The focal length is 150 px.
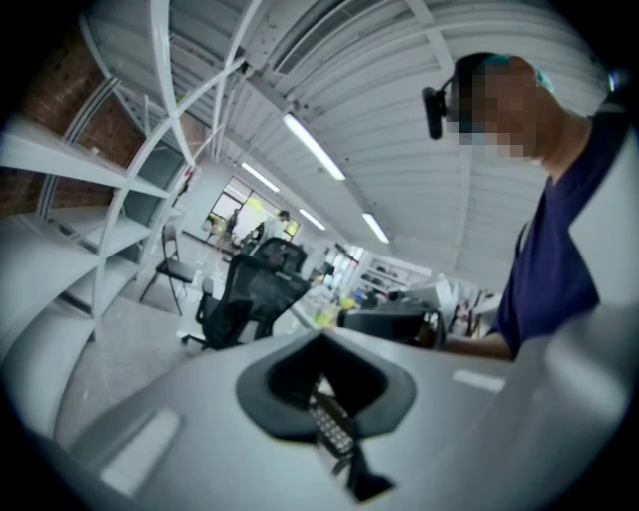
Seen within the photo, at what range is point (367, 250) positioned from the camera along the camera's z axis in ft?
13.86

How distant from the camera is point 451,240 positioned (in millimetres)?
2411

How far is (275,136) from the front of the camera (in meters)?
2.22

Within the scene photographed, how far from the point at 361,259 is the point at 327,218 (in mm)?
1627

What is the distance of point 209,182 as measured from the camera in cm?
360.8

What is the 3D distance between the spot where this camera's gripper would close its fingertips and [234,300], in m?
0.84

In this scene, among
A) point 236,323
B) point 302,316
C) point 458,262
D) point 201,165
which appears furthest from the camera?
point 201,165

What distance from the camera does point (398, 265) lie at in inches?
155.59

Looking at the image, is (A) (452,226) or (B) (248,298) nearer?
(B) (248,298)

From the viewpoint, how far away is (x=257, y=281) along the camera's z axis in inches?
29.75

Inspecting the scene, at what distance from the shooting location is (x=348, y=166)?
2229 mm

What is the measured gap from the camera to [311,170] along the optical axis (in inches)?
110.81

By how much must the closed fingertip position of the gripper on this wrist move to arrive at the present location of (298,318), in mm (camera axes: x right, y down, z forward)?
(-168, 392, 895)

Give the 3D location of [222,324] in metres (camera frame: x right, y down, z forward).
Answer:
(-0.590, 0.415, 0.761)

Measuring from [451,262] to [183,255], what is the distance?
580.6cm

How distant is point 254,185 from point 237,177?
62.0 centimetres

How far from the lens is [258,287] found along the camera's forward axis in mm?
778

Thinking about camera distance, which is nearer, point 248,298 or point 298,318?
point 248,298

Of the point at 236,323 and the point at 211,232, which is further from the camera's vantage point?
the point at 211,232

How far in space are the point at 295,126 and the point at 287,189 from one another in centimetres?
238.4

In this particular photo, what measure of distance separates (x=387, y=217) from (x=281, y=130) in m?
2.64

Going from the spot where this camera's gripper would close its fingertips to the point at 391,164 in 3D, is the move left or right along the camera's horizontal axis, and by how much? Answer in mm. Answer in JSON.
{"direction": "right", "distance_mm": 961}

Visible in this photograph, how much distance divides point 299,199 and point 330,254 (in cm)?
188.1

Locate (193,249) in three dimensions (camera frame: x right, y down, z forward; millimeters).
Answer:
(-3154, -164, 3072)

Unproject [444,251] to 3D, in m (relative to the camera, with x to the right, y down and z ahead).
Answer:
(2.723, -0.102, 2.767)

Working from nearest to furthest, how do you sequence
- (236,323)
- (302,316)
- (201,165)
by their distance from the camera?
(236,323)
(302,316)
(201,165)

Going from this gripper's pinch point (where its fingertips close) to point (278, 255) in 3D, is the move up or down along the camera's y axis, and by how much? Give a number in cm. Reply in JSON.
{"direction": "up", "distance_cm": 5.7}
